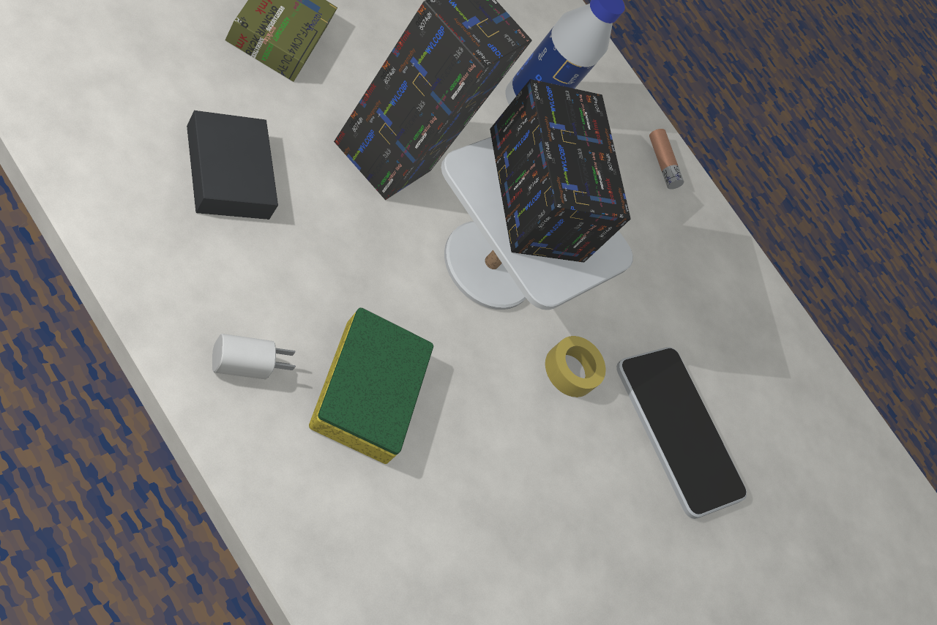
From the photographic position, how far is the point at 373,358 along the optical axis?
953mm

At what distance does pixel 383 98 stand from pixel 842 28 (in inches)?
87.56

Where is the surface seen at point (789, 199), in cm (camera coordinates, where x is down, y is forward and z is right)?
(-23.9, 251.6, 67.8)

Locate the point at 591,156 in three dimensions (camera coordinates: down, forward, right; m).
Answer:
(-0.126, 0.964, 0.100)

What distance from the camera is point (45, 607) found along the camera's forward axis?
4.786 feet

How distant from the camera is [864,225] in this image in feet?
8.519

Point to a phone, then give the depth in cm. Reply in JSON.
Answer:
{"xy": [681, 432], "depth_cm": 109.4}

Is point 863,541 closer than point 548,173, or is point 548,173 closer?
point 548,173

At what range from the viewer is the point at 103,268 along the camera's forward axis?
2.989 feet

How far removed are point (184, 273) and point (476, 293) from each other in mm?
261

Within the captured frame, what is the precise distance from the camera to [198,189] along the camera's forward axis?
967 mm

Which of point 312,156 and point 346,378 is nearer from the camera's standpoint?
point 346,378

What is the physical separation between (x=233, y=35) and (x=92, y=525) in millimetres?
752

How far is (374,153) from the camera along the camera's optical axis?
1.048 meters

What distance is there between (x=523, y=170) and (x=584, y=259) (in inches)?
3.70

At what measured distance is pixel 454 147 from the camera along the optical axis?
1.141m

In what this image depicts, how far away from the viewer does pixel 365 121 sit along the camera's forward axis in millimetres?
1035

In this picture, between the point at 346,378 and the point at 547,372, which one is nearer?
the point at 346,378
